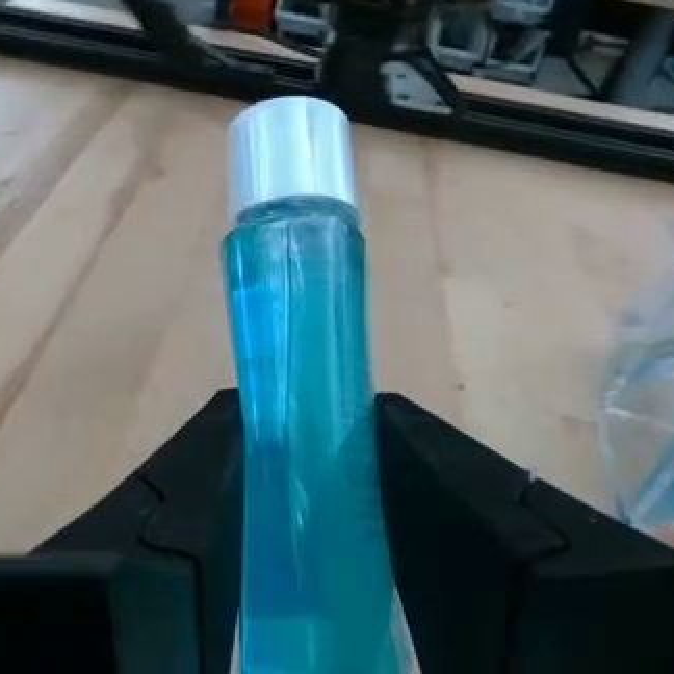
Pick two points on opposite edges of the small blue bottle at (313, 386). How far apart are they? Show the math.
True span ≈ 1.9 cm
Endpoints: (239, 390), (370, 384)
Apparent span = sqrt((370 - 239)^2 + (390 - 384)^2) = 131 px
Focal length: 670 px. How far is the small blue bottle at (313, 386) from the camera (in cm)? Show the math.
Depth = focal length * true span / apparent span = 670 * 1.9 / 131 = 9.7 cm
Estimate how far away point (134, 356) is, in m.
0.301
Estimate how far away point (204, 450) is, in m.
0.081
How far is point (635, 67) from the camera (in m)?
2.147
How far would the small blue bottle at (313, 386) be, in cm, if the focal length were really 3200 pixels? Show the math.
Depth = focal length * true span / apparent span = 3200 * 1.9 / 131 = 46.4 cm
